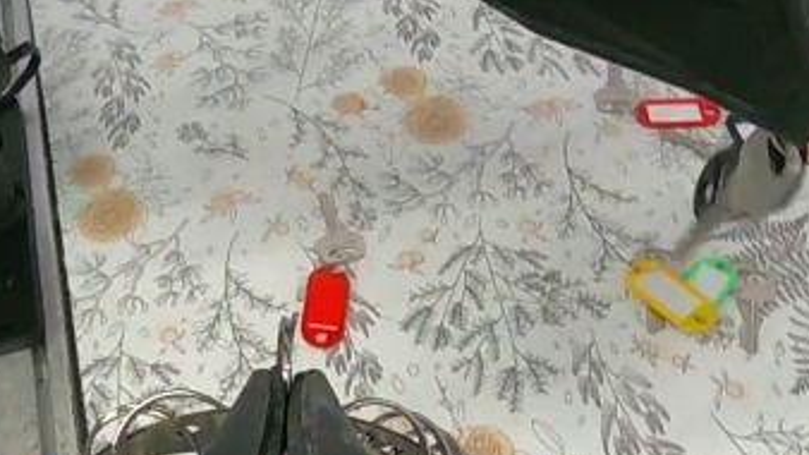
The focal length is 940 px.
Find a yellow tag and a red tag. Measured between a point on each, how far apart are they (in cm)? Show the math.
Yellow tag: pixel (657, 283), depth ≈ 47.3 cm
Red tag: pixel (326, 298), depth ≈ 48.8 cm
Offset in the image plane ≈ 16.7 cm
Depth offset = 48.8 - 47.3 = 1.5 cm
Straight-line distance = √(offset in the image plane² + depth offset²) = √(16.7² + 1.5²) = 16.8 cm
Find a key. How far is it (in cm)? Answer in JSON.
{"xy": [343, 247], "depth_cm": 51.6}
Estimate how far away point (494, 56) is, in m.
0.598
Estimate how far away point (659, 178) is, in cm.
52.2
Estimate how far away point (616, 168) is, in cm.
52.9
